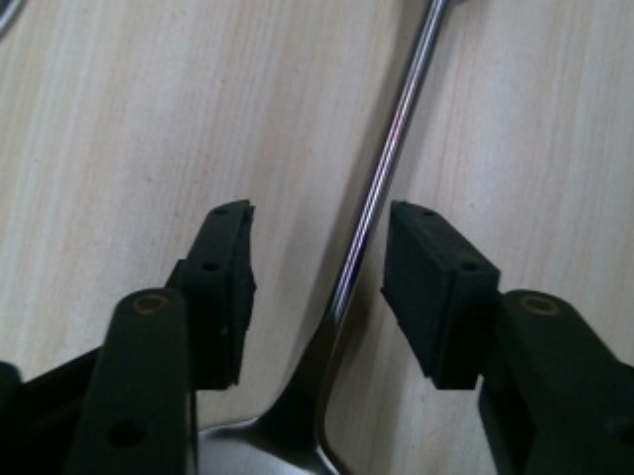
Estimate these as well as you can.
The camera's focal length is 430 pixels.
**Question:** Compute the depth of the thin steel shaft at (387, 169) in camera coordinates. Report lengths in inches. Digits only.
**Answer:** 5.2

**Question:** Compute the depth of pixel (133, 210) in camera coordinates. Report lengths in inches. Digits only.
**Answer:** 5.1

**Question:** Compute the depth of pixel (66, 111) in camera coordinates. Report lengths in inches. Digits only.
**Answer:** 5.3

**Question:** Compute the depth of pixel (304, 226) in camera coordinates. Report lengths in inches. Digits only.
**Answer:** 5.1

